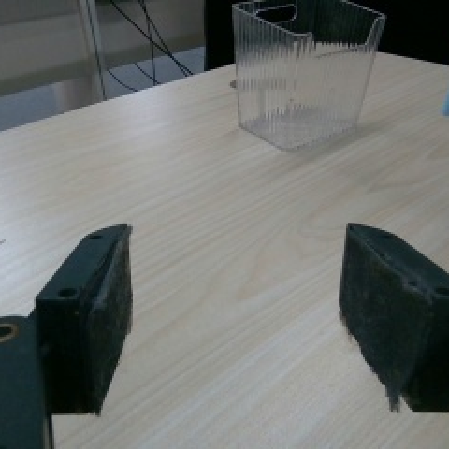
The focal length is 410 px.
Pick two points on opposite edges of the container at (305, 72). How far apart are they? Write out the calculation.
True size ≈ 12.4 cm
Edge pixels: (236, 73), (369, 76)
Apparent size = √((369 − 236)² + (76 − 73)²) = 133 px
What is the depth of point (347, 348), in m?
0.21
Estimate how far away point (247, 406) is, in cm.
18.5
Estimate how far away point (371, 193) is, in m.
0.32
